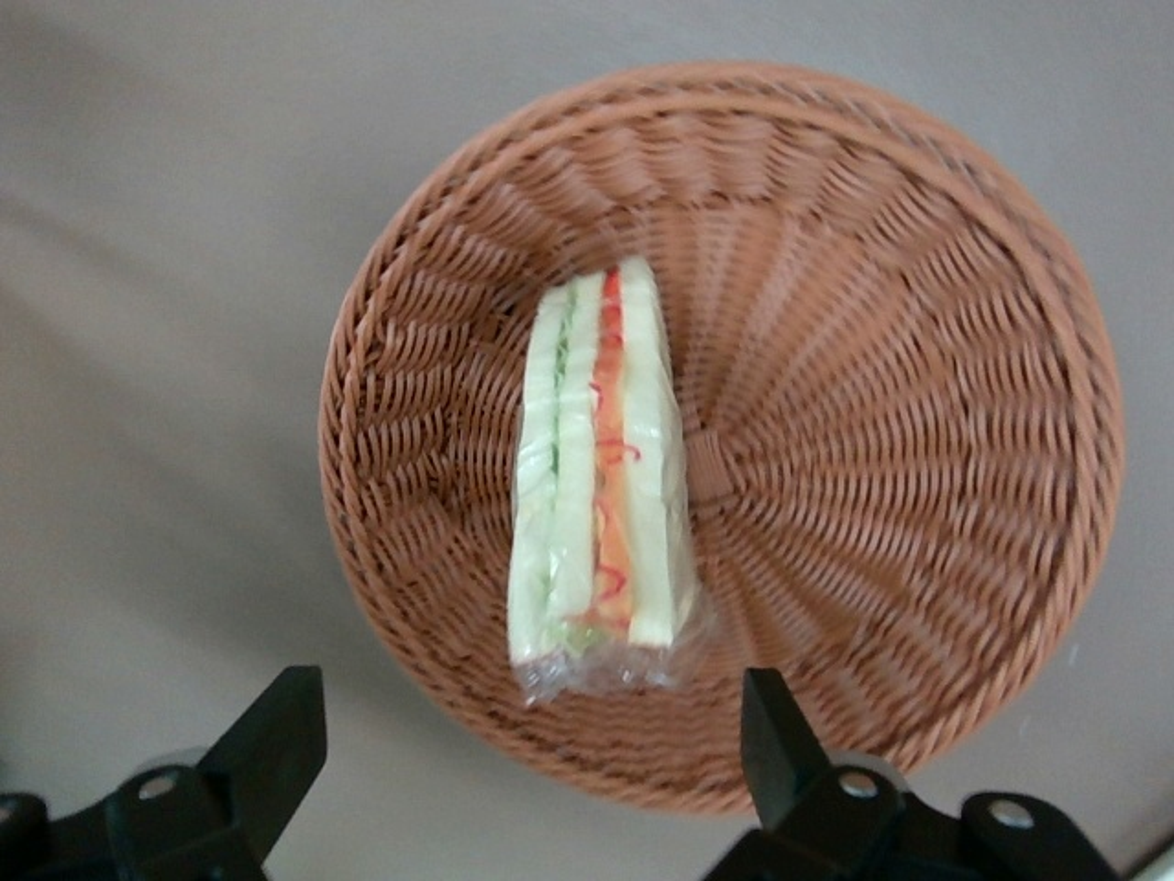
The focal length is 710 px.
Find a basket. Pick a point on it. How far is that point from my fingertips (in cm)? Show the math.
Where the fingertips would meet: at (539, 678), depth: about 16.3 cm
Basket: at (899, 395), depth: about 28.4 cm
Ahead = object depth - fingertip depth = 28.4 - 16.3 = 12.1 cm
Right of the fingertips: about 13.5 cm
Down from the fingertips: about -7.4 cm
Distance = sqrt(ahead^2 + right^2 + down^2) = sqrt(12.1^2 + 13.5^2 + (-7.4)^2) = 19.6 cm
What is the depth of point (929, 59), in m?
0.257
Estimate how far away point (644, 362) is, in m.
0.245
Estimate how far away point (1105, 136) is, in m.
0.257
